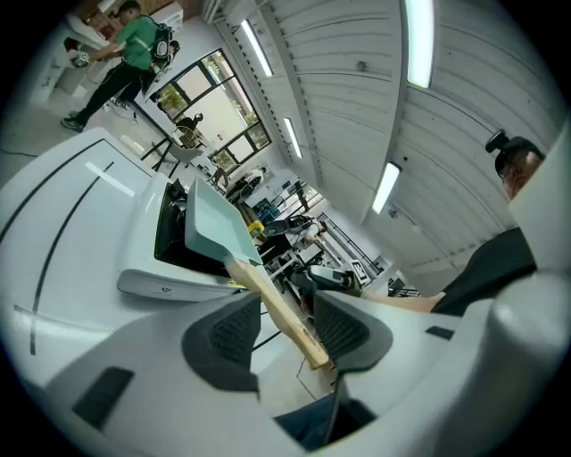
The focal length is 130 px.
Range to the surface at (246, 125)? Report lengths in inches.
I'd estimate 133.5 in.
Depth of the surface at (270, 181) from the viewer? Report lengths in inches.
Roughly 181.7 in.
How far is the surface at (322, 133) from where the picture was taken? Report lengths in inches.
The camera is 97.7 in from the surface at (322, 133).
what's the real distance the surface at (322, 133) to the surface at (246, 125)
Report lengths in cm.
Around 238.7 cm, point to point.
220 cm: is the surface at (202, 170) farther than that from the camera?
Yep.
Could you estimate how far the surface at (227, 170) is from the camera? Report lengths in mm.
It's about 4027 mm away.
